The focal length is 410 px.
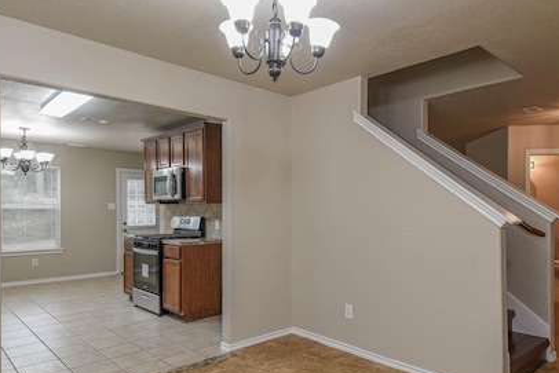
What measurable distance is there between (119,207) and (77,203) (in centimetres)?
75

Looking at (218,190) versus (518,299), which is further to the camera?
(218,190)

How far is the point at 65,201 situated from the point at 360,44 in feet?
21.1

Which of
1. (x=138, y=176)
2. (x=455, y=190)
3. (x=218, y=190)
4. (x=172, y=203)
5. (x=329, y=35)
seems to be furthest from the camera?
(x=138, y=176)

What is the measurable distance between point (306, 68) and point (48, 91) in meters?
2.67

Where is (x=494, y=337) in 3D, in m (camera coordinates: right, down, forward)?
(1.43, 1.00, 2.56)

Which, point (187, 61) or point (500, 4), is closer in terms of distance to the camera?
point (500, 4)

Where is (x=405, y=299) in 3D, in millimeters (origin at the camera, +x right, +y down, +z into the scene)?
(992, 891, 3095)

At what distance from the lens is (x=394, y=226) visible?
10.5 feet

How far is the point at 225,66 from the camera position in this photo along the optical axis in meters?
3.34

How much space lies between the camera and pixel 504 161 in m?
5.68

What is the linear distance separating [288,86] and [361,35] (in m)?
1.14

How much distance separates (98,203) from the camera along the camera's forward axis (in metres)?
7.83

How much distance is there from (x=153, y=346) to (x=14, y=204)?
15.7 feet

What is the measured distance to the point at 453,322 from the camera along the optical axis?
9.14 feet

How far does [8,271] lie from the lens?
6.68 metres

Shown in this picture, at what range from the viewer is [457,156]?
4.00 metres

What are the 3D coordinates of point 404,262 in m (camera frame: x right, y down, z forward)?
(0.98, 0.60, 3.13)

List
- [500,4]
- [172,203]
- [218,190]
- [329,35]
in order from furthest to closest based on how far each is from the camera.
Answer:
[172,203]
[218,190]
[500,4]
[329,35]

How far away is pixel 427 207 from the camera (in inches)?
118

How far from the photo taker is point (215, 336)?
3953 millimetres

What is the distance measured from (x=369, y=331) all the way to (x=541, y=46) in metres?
2.47

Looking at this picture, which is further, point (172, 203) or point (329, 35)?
point (172, 203)
